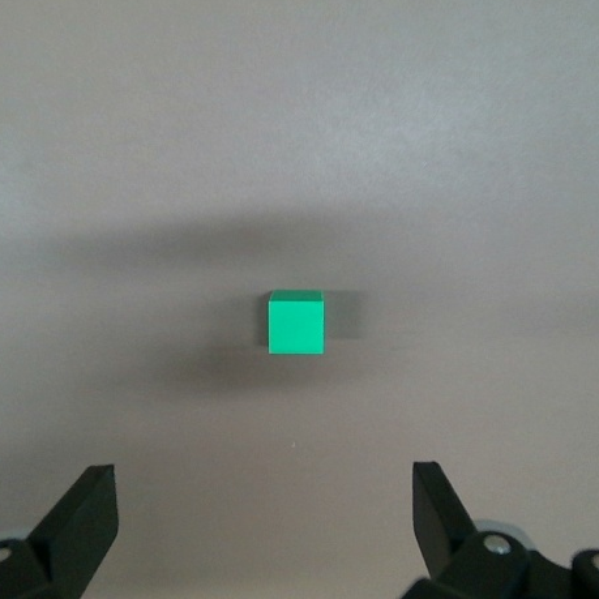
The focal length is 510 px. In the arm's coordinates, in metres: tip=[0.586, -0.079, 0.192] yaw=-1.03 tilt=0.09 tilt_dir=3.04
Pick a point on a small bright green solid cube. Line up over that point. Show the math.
Small bright green solid cube: pixel (296, 311)
Spot straight below the gripper: (293, 331)
Offset right in the picture ≈ 0.003 m
Offset up in the picture ≈ 0.013 m
Picture right, in the arm's axes = (cos(yaw), sin(yaw)) = (cos(-1.03), sin(-1.03)) = (0.515, -0.857)
Picture up, in the arm's axes = (-sin(yaw), cos(yaw)) = (0.857, 0.515)
Move = offset right * picture right + offset up * picture up = 0.003 * (0.515, -0.857) + 0.013 * (0.857, 0.515) = (0.013, 0.004) m
Target = tip + move = (0.586, -0.079) + (0.013, 0.004) = (0.599, -0.075) m
Length of the move = sqrt(0.013^2 + 0.004^2) = 0.014 m
Lined up before the move (within 0.02 m)? 0.014 < 0.02, so yes
